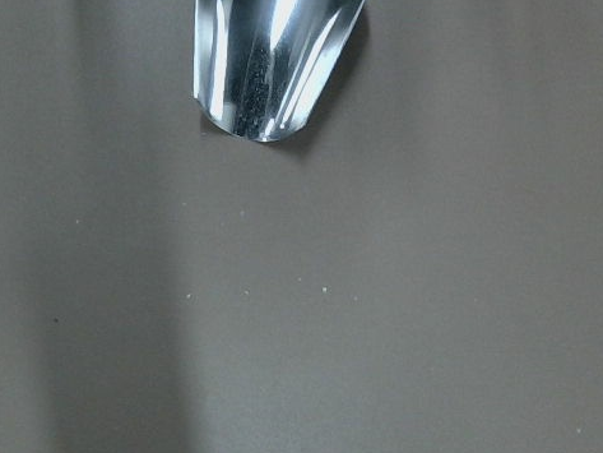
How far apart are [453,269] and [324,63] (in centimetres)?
14.6

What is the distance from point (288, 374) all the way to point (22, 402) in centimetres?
16.5

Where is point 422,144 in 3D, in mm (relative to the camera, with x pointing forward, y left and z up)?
(364, -73, 50)

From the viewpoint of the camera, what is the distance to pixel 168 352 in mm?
356

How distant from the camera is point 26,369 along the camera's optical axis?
35.2 centimetres

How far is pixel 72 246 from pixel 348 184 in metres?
0.174

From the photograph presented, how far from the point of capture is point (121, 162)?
355mm

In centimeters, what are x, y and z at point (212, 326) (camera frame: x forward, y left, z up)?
(35.8, 5.5, -6.1)

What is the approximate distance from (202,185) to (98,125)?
7.3 centimetres

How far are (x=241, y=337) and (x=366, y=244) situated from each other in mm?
95

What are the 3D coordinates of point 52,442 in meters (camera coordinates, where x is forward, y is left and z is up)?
(0.352, 0.153, -0.133)

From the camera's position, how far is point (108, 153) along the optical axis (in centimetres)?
35.4

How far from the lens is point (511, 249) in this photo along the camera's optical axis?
0.367 meters

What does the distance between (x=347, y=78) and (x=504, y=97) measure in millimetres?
96

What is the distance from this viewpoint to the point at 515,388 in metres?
0.368

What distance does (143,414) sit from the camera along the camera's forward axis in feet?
1.166

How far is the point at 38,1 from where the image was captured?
35.2 cm

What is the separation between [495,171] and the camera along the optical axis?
0.367m
